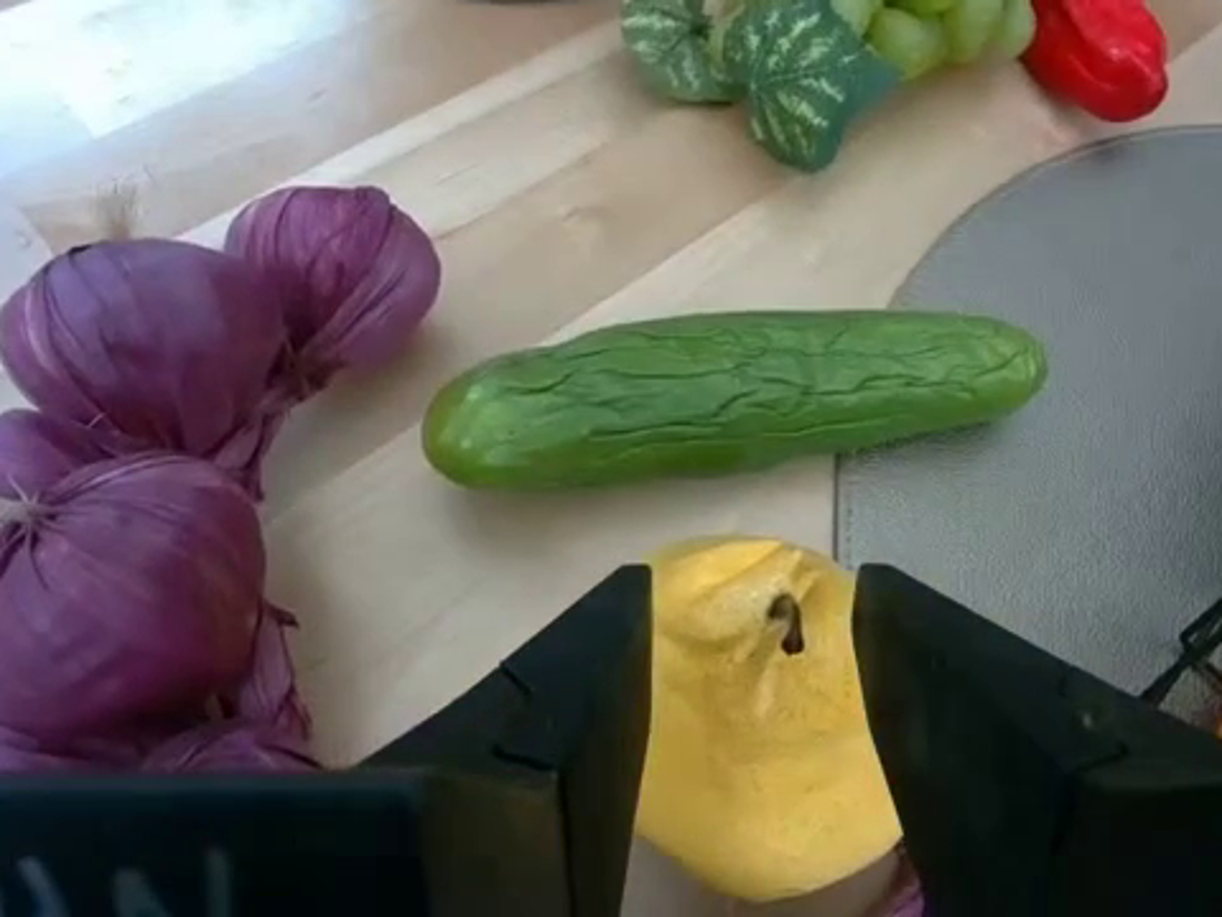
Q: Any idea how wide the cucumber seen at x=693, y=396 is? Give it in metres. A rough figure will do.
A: 0.04 m
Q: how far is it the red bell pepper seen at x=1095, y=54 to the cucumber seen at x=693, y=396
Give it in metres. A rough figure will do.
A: 0.21 m
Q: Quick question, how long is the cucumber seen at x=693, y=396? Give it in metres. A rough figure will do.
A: 0.17 m
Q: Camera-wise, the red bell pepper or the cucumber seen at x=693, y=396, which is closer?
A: The cucumber
